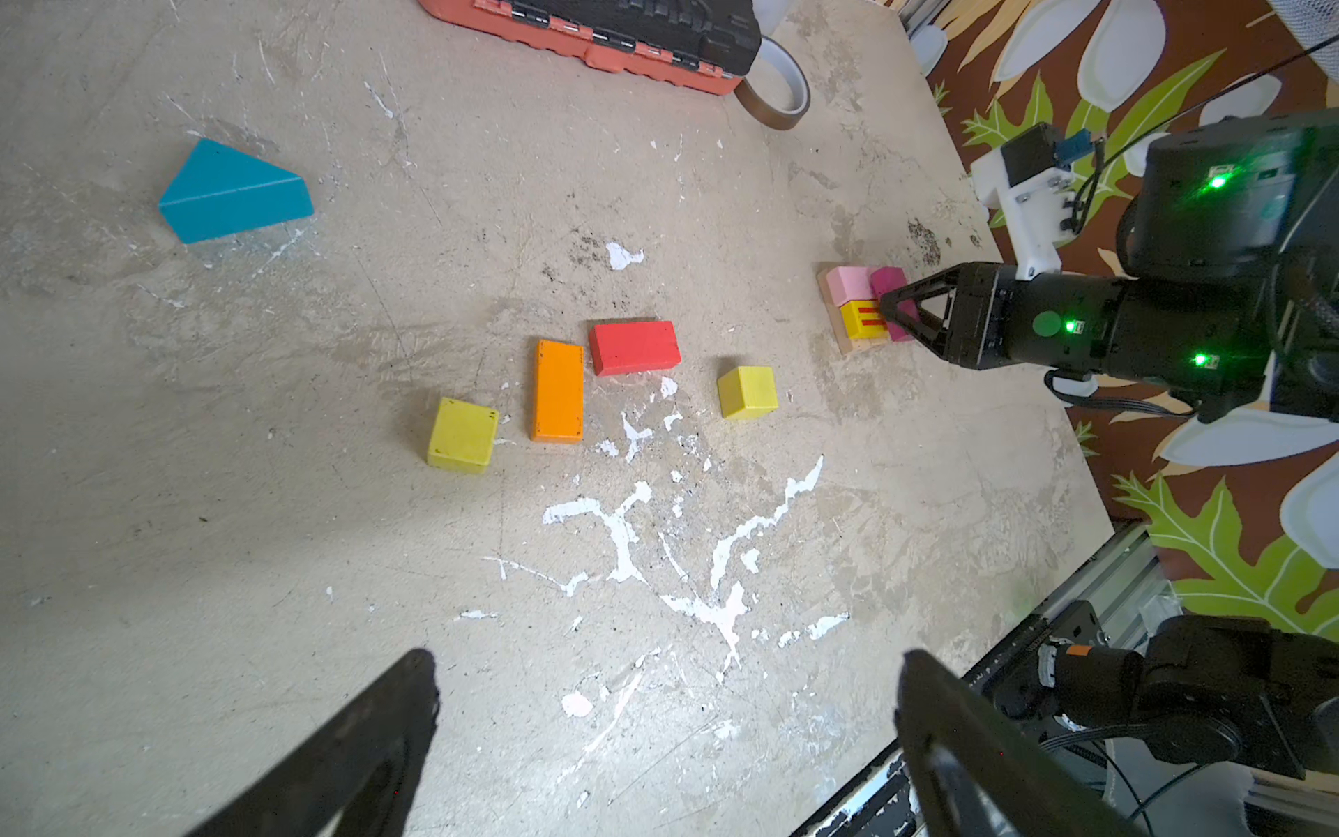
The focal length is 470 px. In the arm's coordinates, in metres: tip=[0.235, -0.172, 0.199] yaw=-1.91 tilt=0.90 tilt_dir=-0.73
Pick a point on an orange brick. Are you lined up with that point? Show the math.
Orange brick: pixel (560, 361)
Where the gripper would land if lowered vertically: (510, 628)
Gap right in the picture ≈ 0.011 m
Gap up in the picture ≈ 0.142 m
Picture right, in the arm's axes = (cos(yaw), sin(yaw)) = (cos(-1.91), sin(-1.91)) = (-0.333, -0.943)
Picture up, in the arm's axes = (-sin(yaw), cos(yaw)) = (0.943, -0.333)
Move = gap right × picture right + gap up × picture up = 0.011 × (-0.333, -0.943) + 0.142 × (0.943, -0.333) = (0.130, -0.058) m
Target = tip + move = (0.235, -0.172) + (0.130, -0.058) = (0.365, -0.230) m
Distance to move = √(0.130² + (-0.058)²) = 0.142 m
Lined up (within 0.02 m)? 0.142 ≥ 0.02, so no
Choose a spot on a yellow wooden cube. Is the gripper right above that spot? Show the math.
Yellow wooden cube: pixel (746, 388)
Where the gripper would land if lowered vertically: (510, 628)
Gap right in the picture ≈ 0.139 m
Gap up in the picture ≈ 0.142 m
Picture right, in the arm's axes = (cos(yaw), sin(yaw)) = (cos(-1.91), sin(-1.91)) = (-0.333, -0.943)
Picture up, in the arm's axes = (-sin(yaw), cos(yaw)) = (0.943, -0.333)
Move = gap right × picture right + gap up × picture up = 0.139 × (-0.333, -0.943) + 0.142 × (0.943, -0.333) = (0.088, -0.178) m
Target = tip + move = (0.235, -0.172) + (0.088, -0.178) = (0.323, -0.350) m
Distance to move = √(0.088² + (-0.178)²) = 0.199 m
Lined up (within 0.02 m)? 0.199 ≥ 0.02, so no
